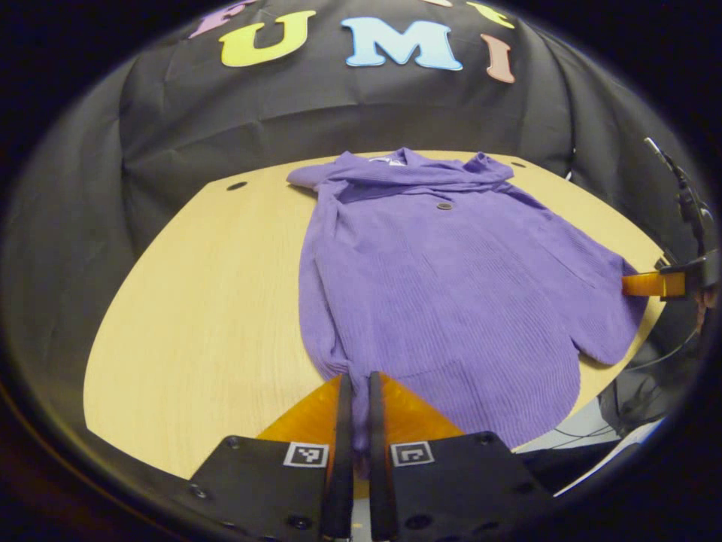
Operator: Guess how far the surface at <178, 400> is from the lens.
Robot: 0.135 m.
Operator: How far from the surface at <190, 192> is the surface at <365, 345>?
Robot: 0.950 m.
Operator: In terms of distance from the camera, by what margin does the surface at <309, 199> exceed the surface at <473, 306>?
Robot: 0.221 m.
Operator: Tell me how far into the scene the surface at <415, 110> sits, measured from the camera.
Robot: 0.600 m.
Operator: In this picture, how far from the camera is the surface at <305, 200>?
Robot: 0.413 m.
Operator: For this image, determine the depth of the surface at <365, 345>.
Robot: 0.172 m.
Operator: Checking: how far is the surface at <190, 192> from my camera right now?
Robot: 0.714 m.
